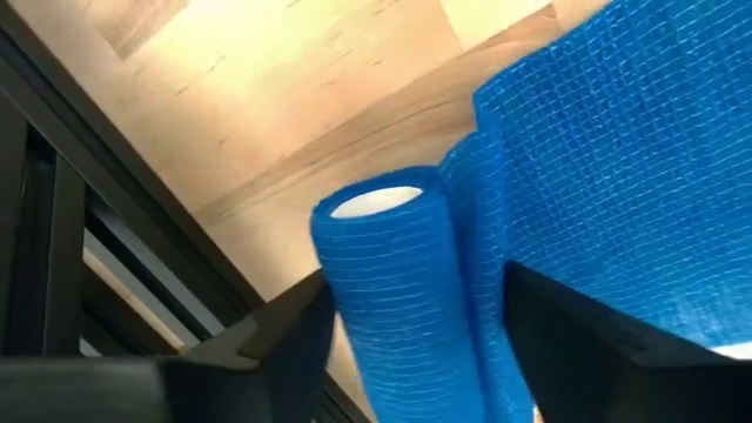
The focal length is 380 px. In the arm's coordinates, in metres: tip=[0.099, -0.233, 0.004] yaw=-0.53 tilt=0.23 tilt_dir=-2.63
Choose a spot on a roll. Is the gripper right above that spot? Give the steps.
Roll: at (388, 282)
Going straight down, the gripper lands at: (414, 281)
Error right in the picture ≈ -0.006 m
Error up in the picture ≈ 0.016 m
Picture right, in the arm's axes = (cos(yaw), sin(yaw)) = (cos(-0.53), sin(-0.53)) = (0.863, -0.506)
Picture up, in the arm's axes = (-sin(yaw), cos(yaw)) = (0.506, 0.863)
Move = error right × picture right + error up × picture up = -0.006 × (0.863, -0.506) + 0.016 × (0.506, 0.863) = (0.003, 0.017) m
New position = tip + move = (0.099, -0.233) + (0.003, 0.017) = (0.102, -0.216) m
Length of the move = √(0.003² + 0.017²) = 0.017 m
Lined up (within 0.02 m)? 0.017 < 0.02, so yes
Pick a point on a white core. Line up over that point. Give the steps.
White core: at (376, 202)
Going straight down, the gripper lands at: (414, 281)
Error right in the picture ≈ -0.009 m
Error up in the picture ≈ 0.032 m
Picture right, in the arm's axes = (cos(yaw), sin(yaw)) = (cos(-0.53), sin(-0.53)) = (0.863, -0.506)
Picture up, in the arm's axes = (-sin(yaw), cos(yaw)) = (0.506, 0.863)
Move = error right × picture right + error up × picture up = -0.009 × (0.863, -0.506) + 0.032 × (0.506, 0.863) = (0.008, 0.032) m
New position = tip + move = (0.099, -0.233) + (0.008, 0.032) = (0.107, -0.201) m
Length of the move = √(0.008² + 0.032²) = 0.033 m
Lined up before moving (within 0.02 m)? 0.033 ≥ 0.02, so no
